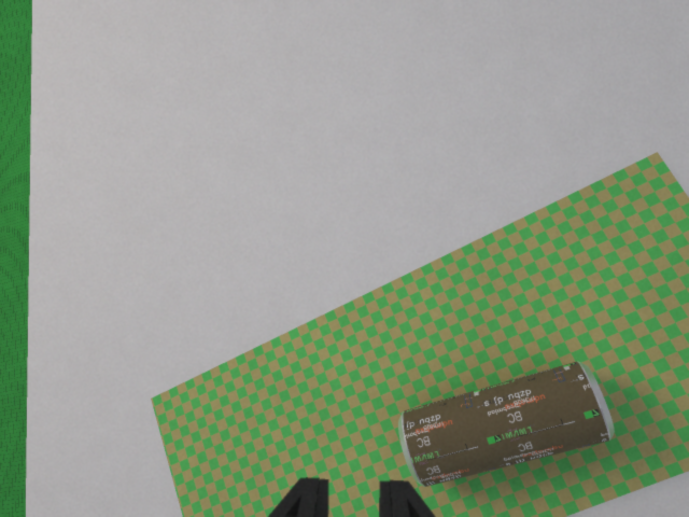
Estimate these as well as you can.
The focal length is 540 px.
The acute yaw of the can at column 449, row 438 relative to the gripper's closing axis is 17 deg.
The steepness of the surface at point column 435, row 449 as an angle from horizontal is 6 deg.
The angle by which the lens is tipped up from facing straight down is 22 deg.
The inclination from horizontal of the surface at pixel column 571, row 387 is 28 deg.
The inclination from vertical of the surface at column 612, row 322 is 90 deg.
